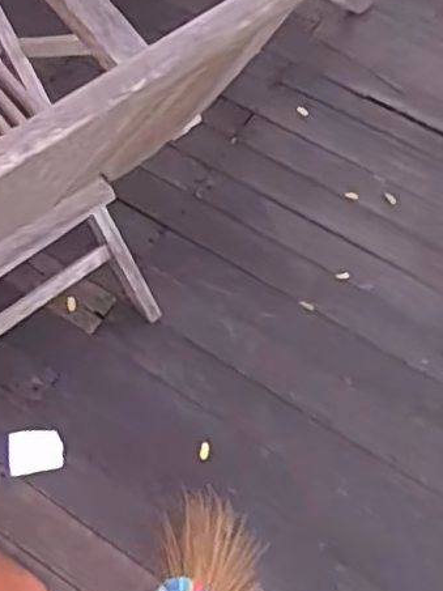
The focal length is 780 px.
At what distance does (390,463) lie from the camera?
158.2cm

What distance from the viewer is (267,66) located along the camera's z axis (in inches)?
76.19

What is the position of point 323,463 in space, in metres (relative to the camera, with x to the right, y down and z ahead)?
(0.186, 0.316, 1.564)

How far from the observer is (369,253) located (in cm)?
176.7

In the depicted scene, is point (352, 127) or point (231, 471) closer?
point (231, 471)

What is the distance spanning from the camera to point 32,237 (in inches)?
46.43

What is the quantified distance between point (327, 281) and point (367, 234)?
166 mm

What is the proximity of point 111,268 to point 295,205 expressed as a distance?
0.474 metres

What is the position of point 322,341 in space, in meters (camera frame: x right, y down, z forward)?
(0.197, 0.090, 1.643)

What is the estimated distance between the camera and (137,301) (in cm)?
158.6

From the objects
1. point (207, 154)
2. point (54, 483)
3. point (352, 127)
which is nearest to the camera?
point (54, 483)

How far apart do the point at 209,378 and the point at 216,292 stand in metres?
0.184

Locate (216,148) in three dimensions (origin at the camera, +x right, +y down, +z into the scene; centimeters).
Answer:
(-1.4, -33.8, 178.0)

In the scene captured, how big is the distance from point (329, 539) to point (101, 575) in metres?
0.426

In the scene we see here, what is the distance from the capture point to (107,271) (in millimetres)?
1567

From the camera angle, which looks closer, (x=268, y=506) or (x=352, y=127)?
(x=268, y=506)

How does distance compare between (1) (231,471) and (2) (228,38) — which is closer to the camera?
(2) (228,38)

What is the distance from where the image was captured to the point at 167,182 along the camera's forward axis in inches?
66.95

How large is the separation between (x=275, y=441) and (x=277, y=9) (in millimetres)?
1021

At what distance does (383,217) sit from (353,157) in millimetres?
167

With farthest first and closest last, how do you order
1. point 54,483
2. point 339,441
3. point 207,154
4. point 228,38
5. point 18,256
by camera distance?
point 207,154 > point 339,441 > point 54,483 > point 18,256 > point 228,38

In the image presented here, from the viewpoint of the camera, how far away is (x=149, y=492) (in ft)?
4.760

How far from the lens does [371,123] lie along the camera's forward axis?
194.9 centimetres
